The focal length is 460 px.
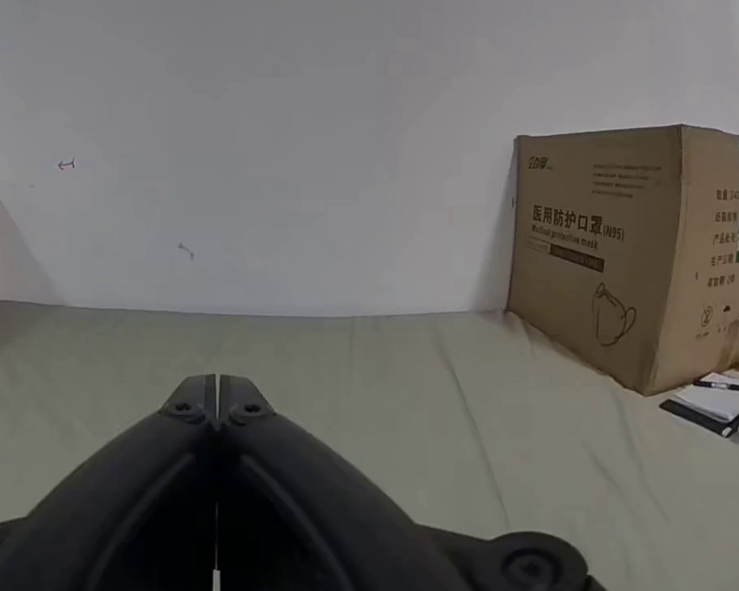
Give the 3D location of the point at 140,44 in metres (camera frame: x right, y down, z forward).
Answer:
(-0.560, -0.632, 0.931)

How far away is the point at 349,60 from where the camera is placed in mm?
1089

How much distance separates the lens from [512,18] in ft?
3.867

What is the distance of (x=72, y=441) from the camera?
1.781ft

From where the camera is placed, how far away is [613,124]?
1.364 m

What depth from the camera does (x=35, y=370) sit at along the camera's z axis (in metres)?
0.700

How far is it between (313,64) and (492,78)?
1.717 feet

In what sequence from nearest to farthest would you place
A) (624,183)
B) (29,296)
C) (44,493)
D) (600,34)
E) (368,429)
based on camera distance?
(44,493), (368,429), (624,183), (29,296), (600,34)

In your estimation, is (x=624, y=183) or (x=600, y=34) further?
(x=600, y=34)

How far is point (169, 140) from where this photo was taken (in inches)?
40.32

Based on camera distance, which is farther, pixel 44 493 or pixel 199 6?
pixel 199 6

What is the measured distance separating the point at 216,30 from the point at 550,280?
3.550 feet

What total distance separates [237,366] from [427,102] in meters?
0.835

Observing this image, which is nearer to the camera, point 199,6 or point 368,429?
point 368,429

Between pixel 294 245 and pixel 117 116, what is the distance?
579 millimetres

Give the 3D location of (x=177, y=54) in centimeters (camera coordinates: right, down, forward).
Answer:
(-46.6, -60.5, 96.6)

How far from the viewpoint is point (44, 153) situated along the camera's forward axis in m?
0.939

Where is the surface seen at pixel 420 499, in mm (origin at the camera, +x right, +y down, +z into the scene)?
(77, 256, 560)

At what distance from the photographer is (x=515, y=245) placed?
1348mm

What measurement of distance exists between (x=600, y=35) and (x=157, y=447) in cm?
168.2

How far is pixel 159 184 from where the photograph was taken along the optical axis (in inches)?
41.32

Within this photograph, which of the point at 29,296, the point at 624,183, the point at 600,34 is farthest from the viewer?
the point at 600,34

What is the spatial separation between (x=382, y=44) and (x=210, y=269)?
2.489 ft
